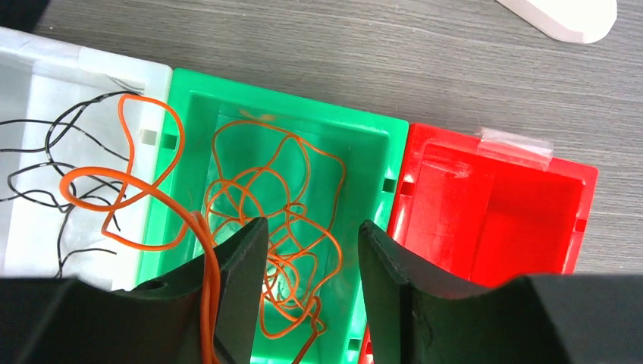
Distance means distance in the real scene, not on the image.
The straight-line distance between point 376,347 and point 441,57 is 9 inches.
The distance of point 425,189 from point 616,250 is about 8 inches.
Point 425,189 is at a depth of 10 inches.
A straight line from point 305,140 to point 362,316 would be 5 inches long.
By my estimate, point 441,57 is 10 inches from the camera.
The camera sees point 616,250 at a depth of 11 inches.
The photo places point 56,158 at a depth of 8 inches.
